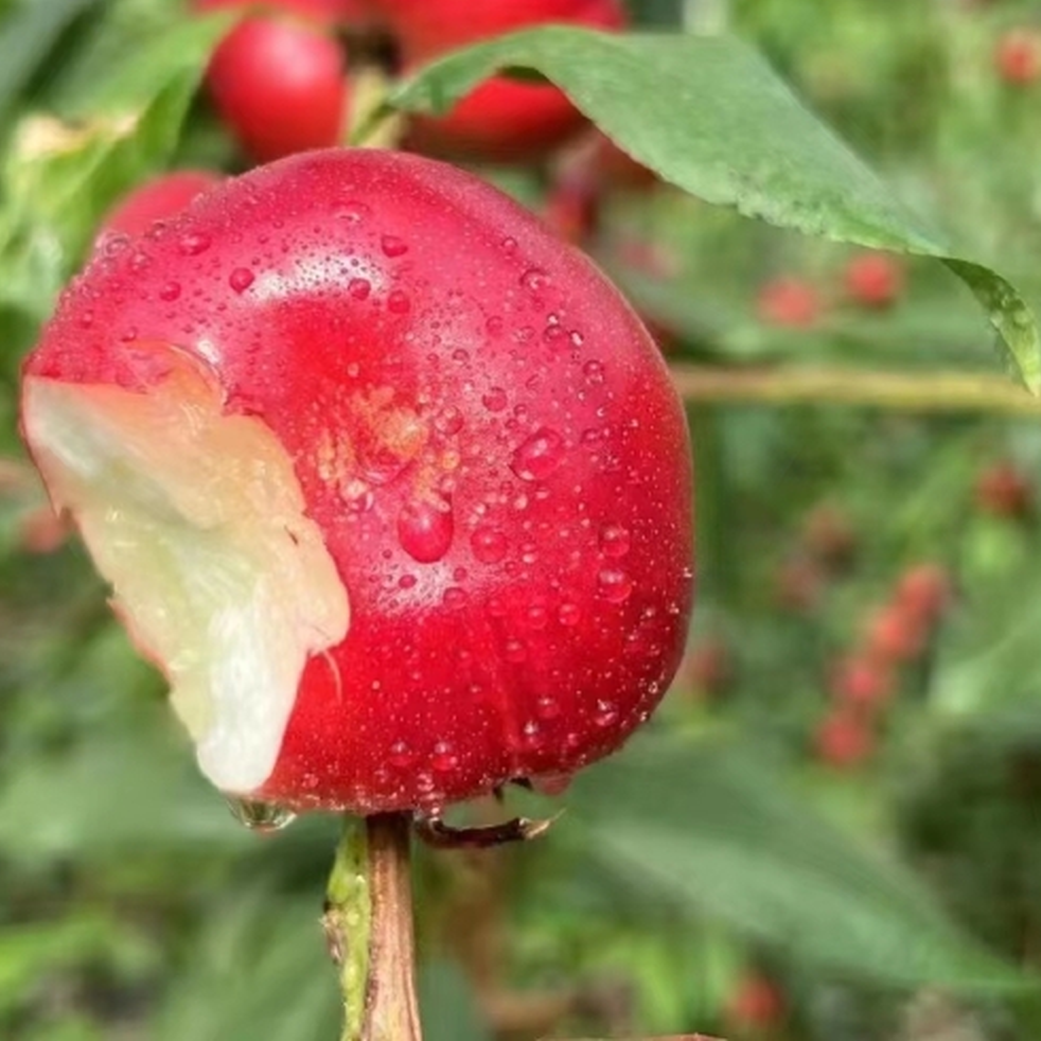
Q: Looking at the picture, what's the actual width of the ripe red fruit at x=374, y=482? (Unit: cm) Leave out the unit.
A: 3
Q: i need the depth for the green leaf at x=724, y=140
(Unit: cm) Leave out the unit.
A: 11
